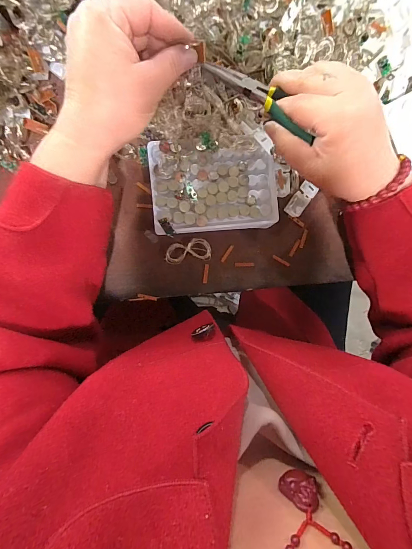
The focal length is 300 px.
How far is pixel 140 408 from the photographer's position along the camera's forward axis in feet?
0.722

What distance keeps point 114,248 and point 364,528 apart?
0.306m

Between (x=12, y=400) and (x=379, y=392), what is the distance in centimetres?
27.6

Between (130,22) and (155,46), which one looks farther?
(155,46)

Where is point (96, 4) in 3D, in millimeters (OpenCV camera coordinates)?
(-67, -165, 182)

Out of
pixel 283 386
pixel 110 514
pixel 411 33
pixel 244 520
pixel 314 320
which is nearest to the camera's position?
pixel 110 514

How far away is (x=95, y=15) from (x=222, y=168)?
0.528ft

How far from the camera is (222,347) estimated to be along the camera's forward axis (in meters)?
0.279

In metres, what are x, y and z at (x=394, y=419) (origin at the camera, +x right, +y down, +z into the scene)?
(0.115, 0.088, 0.182)

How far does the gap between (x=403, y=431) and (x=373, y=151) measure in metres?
0.201

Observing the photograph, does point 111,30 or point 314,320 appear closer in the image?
point 111,30

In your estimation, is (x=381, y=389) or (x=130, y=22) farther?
(x=381, y=389)

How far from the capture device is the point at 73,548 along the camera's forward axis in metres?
0.138

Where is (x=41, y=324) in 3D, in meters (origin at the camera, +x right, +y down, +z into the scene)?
(-0.137, 0.042, 0.248)

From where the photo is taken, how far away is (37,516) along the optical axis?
150 millimetres

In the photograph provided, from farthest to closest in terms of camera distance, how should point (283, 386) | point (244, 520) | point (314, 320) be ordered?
point (314, 320), point (283, 386), point (244, 520)

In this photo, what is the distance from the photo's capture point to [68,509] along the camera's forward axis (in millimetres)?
157

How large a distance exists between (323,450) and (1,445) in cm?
20.3

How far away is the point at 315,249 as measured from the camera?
349 millimetres

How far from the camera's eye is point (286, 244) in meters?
0.345

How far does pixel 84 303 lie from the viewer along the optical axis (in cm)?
26.8

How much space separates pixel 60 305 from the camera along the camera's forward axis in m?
0.256

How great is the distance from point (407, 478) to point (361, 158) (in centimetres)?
21.6
